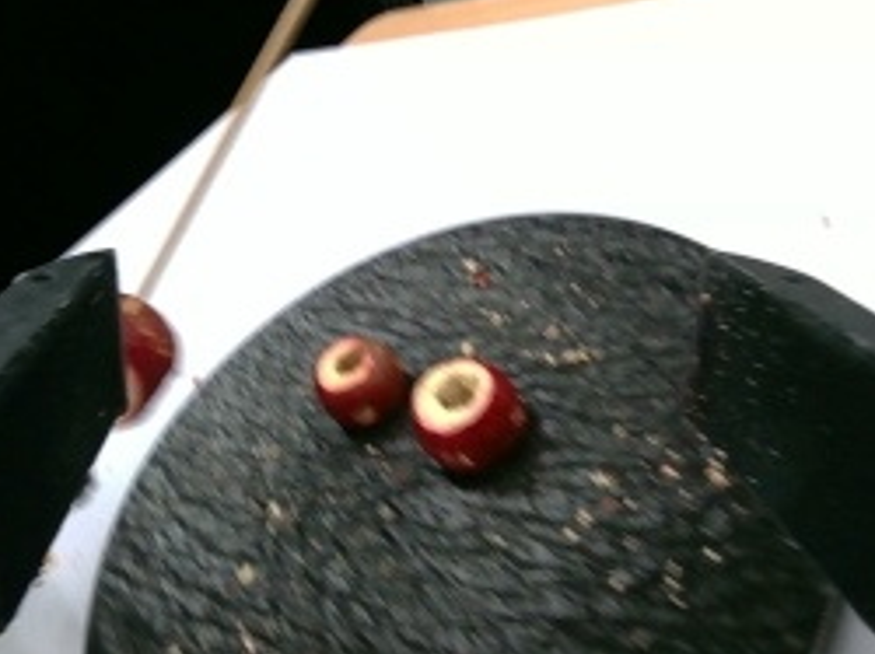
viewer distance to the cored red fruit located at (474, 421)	7.9 in
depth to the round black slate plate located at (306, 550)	8.6 in
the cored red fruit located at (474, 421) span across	1.3 in
